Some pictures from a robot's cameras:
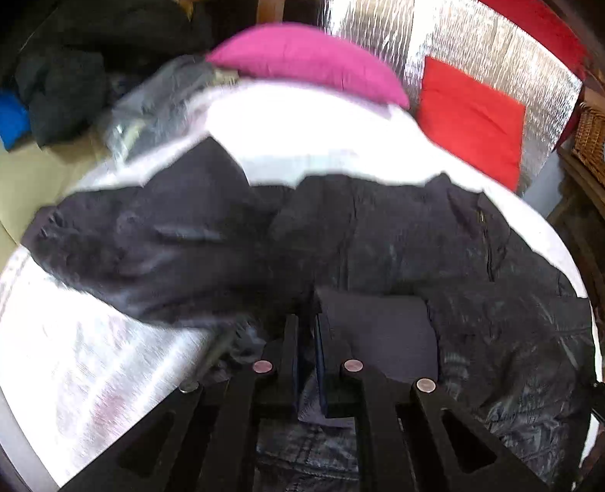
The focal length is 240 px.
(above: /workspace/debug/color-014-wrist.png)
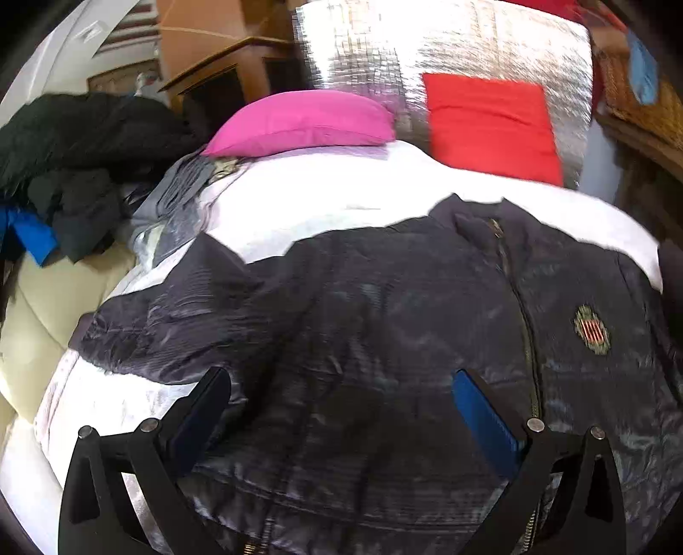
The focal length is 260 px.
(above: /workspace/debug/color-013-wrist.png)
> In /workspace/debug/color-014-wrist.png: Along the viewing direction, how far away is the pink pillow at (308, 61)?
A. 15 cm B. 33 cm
B
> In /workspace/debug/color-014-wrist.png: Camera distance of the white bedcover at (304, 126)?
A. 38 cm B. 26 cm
A
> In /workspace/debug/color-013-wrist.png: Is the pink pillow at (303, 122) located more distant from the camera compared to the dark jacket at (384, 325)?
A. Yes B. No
A
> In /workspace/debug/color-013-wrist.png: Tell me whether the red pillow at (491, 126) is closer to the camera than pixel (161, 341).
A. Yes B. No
B
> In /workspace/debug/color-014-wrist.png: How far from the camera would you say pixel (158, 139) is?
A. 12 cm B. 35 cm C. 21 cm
B
